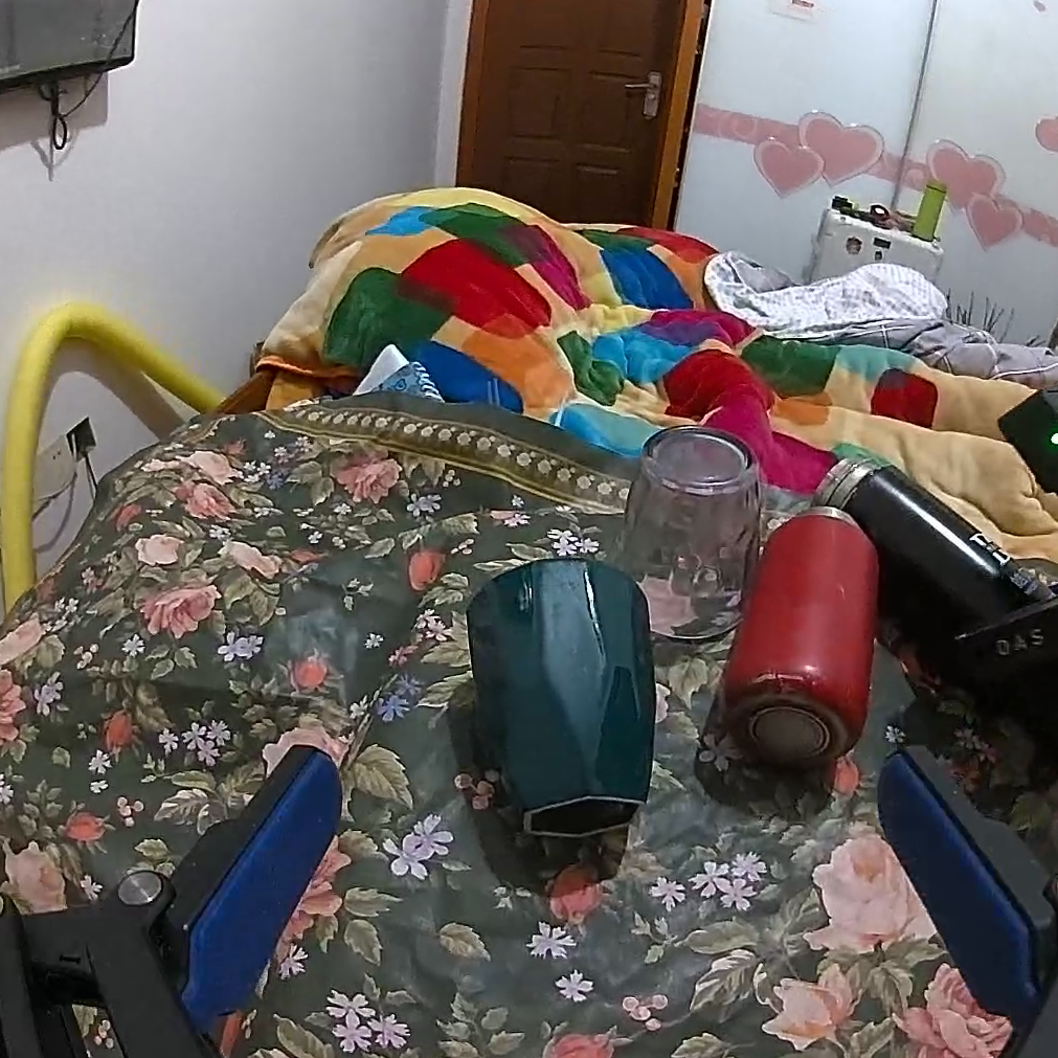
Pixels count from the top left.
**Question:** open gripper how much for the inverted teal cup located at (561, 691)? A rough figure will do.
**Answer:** 6 cm.

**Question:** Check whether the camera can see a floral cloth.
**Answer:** Yes.

